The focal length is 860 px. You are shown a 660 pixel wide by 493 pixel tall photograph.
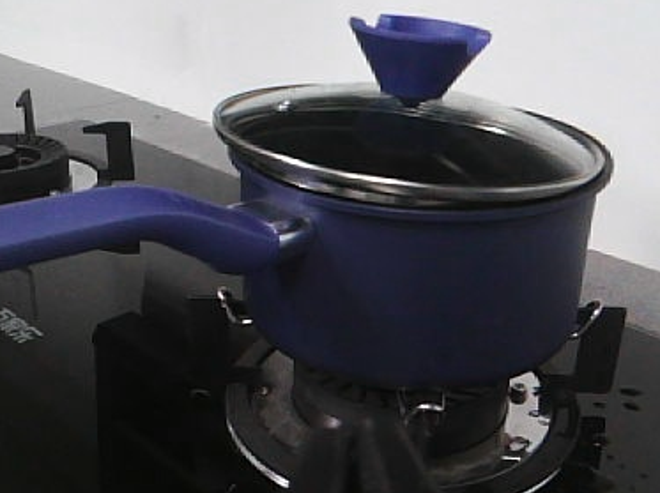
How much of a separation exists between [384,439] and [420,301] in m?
0.23

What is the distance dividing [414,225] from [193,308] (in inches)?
6.95

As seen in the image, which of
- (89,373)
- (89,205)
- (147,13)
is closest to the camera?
(89,205)

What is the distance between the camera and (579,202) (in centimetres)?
34.2

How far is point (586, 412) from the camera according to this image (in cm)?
44.4

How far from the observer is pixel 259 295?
374 millimetres

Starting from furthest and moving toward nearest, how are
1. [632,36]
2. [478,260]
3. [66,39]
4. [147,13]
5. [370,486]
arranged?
[66,39] → [147,13] → [632,36] → [478,260] → [370,486]

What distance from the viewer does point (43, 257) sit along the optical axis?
10.73 inches

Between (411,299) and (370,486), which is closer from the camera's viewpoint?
(370,486)

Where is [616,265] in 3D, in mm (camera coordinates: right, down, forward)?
(205, 14, 615)

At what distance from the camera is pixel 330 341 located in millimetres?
348

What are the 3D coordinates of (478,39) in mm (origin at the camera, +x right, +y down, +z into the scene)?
(63, -87, 365)

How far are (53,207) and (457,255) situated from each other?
0.14m

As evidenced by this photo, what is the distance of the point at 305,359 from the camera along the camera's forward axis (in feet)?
1.19

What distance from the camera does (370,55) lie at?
0.38m

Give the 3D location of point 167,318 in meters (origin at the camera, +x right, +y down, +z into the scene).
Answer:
(-0.099, 0.044, 0.533)

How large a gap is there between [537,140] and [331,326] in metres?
0.12

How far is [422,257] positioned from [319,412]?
0.407 ft

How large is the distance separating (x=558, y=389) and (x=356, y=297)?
16.1cm

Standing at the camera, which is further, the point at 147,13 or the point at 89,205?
the point at 147,13

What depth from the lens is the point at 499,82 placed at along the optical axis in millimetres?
663

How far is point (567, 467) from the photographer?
402mm

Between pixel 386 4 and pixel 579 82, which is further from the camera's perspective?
pixel 386 4
